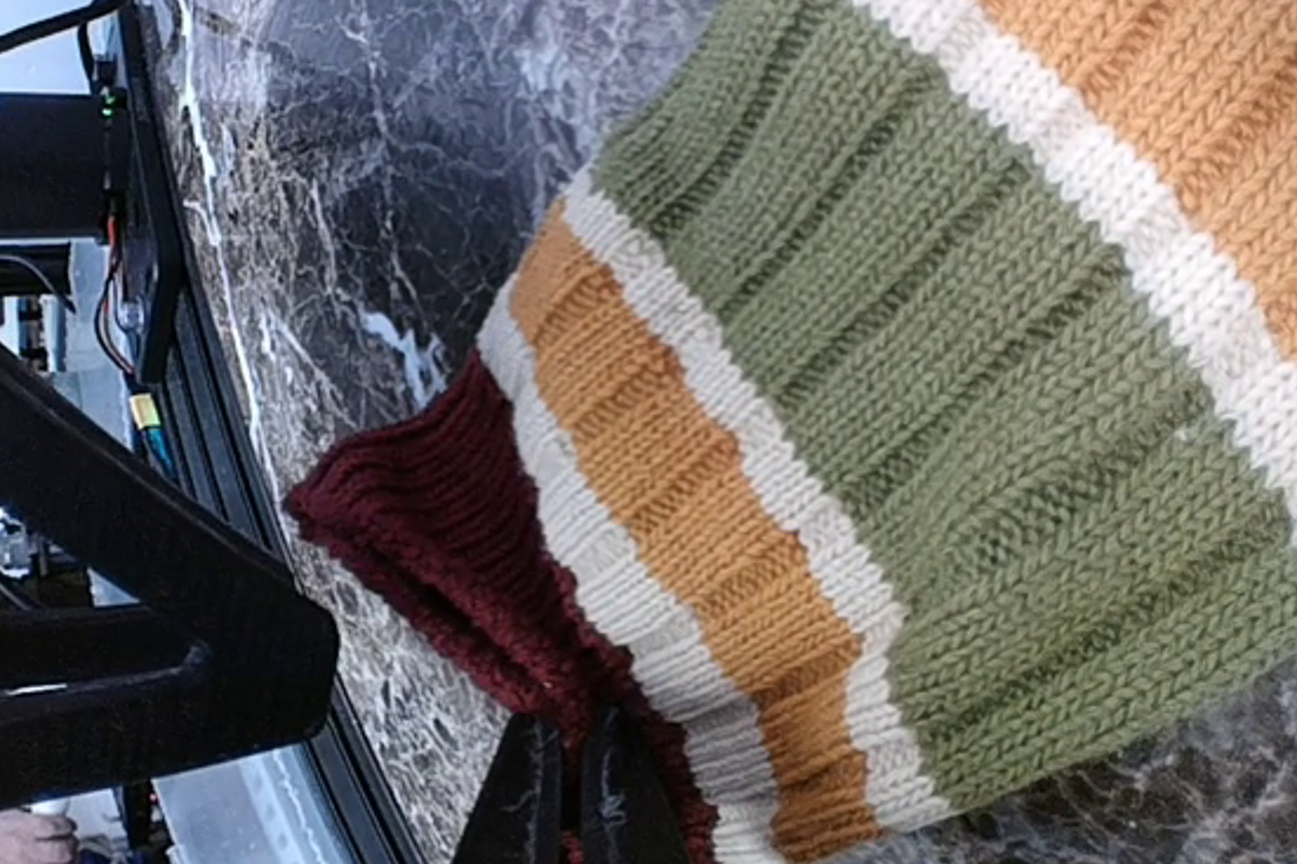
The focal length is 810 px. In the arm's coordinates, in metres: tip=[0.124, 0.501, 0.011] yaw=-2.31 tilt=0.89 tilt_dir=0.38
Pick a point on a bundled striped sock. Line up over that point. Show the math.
Bundled striped sock: at (888, 443)
Spot straight below the gripper: (575, 747)
Gap right in the image: about 0.038 m
Gap up in the image: about 0.046 m
Image right, in the arm's axes = (cos(yaw), sin(yaw)) = (cos(-2.31), sin(-2.31)) = (-0.674, -0.739)
Image up, in the arm's axes = (-sin(yaw), cos(yaw)) = (0.739, -0.674)
Move = gap right * image right + gap up * image up = 0.038 * (-0.674, -0.739) + 0.046 * (0.739, -0.674) = (0.008, -0.059) m
Goal = tip + move = (0.124, 0.501) + (0.008, -0.059) = (0.132, 0.442) m
Distance to move = sqrt(0.008^2 + (-0.059)^2) = 0.060 m
Already lined up (within 0.02 m)? 0.060 >= 0.02, so no
